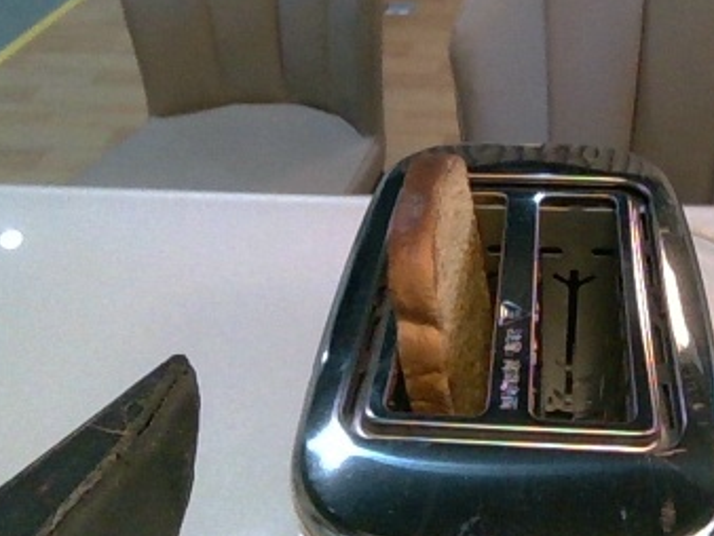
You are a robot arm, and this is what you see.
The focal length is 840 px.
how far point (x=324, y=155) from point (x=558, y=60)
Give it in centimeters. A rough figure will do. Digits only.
46
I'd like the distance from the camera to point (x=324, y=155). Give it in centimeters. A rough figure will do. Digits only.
138
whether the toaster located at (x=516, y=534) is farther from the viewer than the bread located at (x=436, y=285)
no
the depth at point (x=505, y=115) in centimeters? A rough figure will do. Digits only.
105
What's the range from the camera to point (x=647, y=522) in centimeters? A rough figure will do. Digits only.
26
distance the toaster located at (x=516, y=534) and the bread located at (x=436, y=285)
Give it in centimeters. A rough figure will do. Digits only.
10
